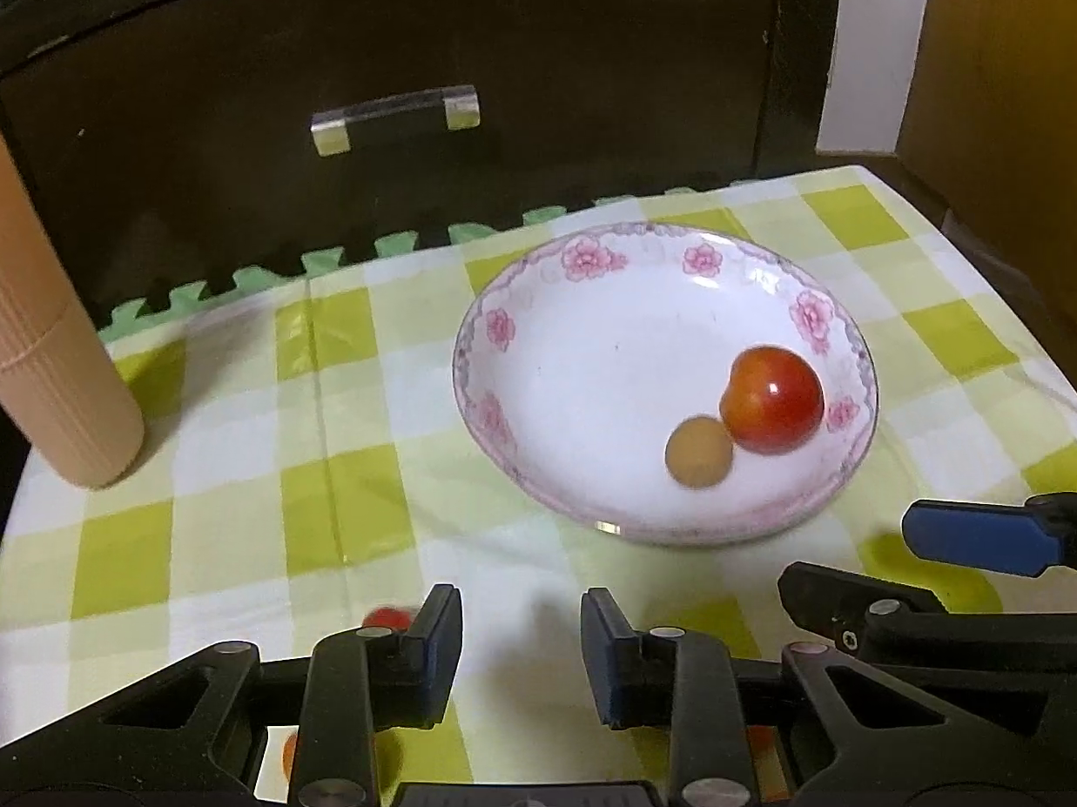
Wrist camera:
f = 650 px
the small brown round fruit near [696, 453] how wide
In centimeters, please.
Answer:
2.8
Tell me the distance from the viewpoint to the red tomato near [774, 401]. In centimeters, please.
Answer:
24.2
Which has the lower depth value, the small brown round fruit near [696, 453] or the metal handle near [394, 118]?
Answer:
small brown round fruit
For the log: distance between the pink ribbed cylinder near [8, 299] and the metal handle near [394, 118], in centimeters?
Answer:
21.4
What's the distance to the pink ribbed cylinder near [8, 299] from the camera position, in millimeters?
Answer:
190
